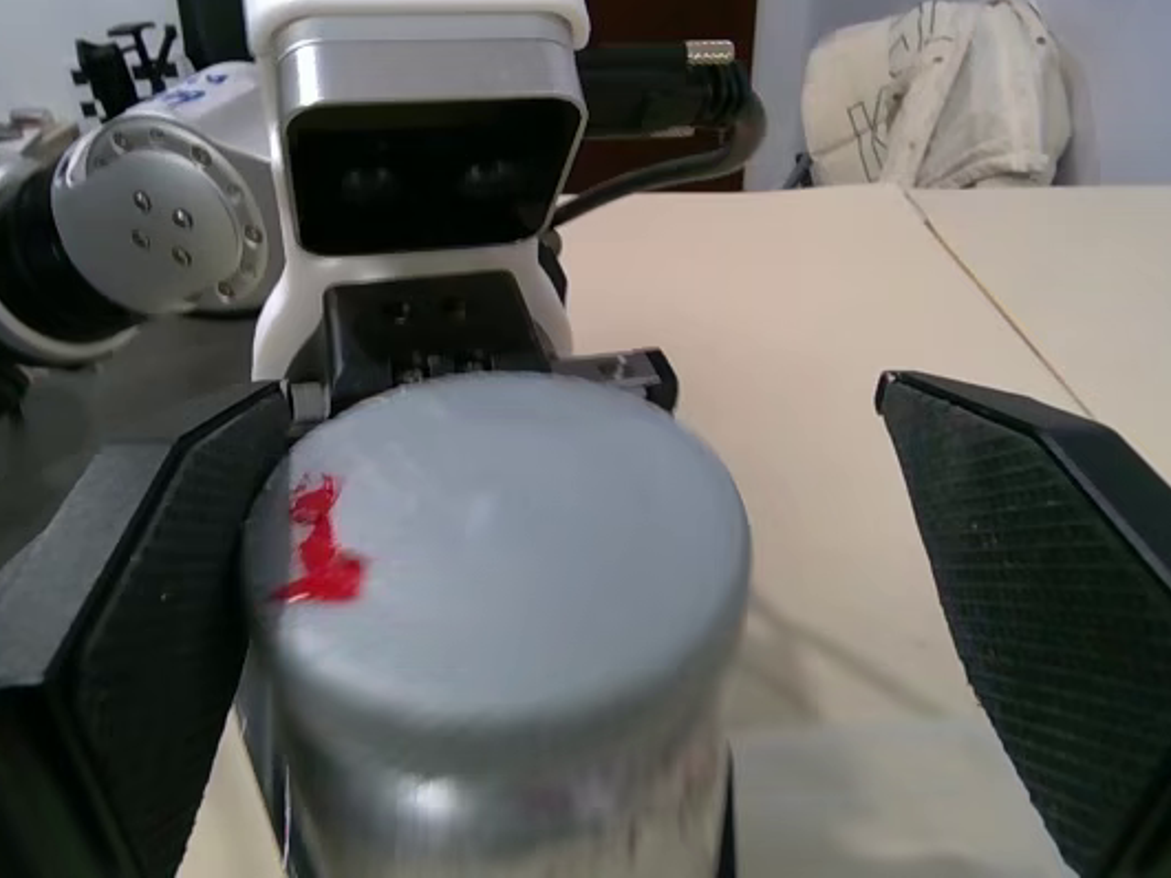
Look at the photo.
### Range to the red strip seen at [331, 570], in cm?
7.6 cm

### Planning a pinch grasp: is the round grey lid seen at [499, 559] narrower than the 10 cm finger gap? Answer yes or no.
Yes

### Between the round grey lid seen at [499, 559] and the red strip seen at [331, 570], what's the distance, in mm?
15 mm

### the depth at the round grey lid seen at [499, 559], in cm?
7.3 cm

